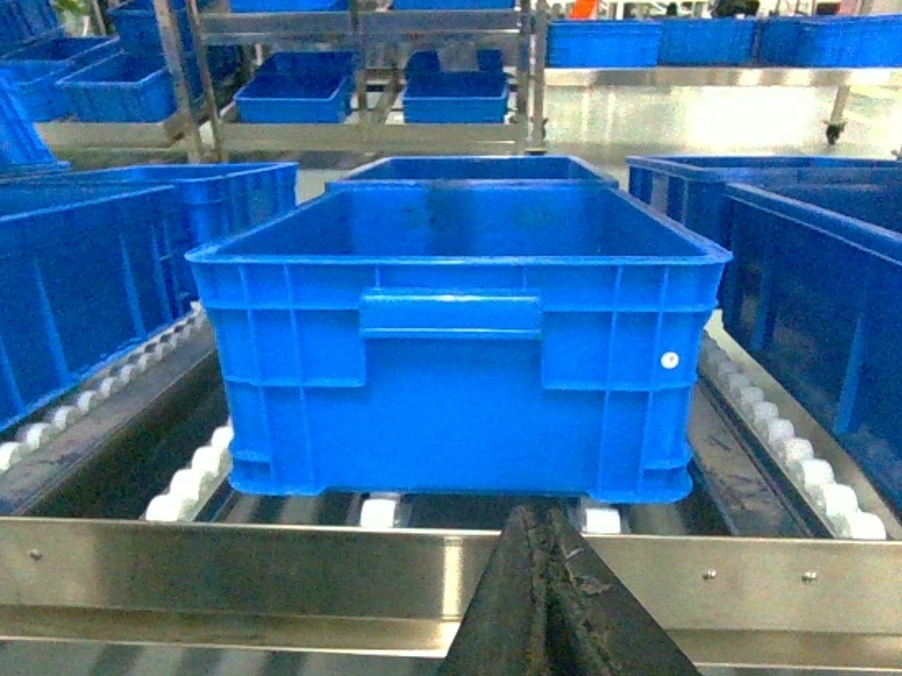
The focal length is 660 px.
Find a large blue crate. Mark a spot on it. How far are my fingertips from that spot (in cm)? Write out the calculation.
Where the fingertips would meet: at (521, 555), depth ≈ 10.1 cm
Large blue crate: at (486, 337), depth ≈ 37.0 cm
Ahead = object depth − fingertip depth = 37.0 − 10.1 = 26.9 cm
Right of the fingertips ≈ 0.4 cm
Down from the fingertips ≈ -6.2 cm
Distance = √(ahead² + right² + down²) = √(26.9² + 0.4² + (-6.2)²) = 27.6 cm
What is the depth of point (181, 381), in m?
0.601
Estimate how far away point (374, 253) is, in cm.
78.5
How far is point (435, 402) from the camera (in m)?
0.410
